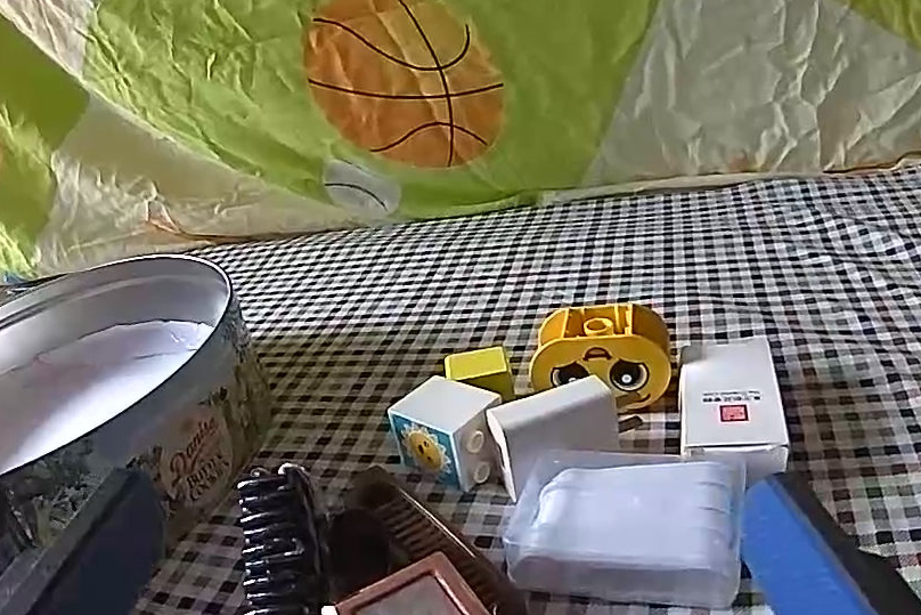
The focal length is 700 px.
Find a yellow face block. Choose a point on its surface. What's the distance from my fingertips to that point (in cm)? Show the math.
Where the fingertips would meet: pixel (457, 466), depth ≈ 12.9 cm
Yellow face block: pixel (624, 340), depth ≈ 29.2 cm
Forward = object depth - fingertip depth = 29.2 - 12.9 = 16.3 cm
Right of the fingertips ≈ 7.2 cm
Down from the fingertips ≈ -0.8 cm
Distance = sqrt(forward^2 + right^2 + down^2) = sqrt(16.3^2 + 7.2^2 + (-0.8)^2) = 17.8 cm
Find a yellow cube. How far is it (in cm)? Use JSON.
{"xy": [485, 365], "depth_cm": 31.6}
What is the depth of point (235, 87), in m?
0.560
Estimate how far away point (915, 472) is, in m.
0.222
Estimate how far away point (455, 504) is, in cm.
27.3
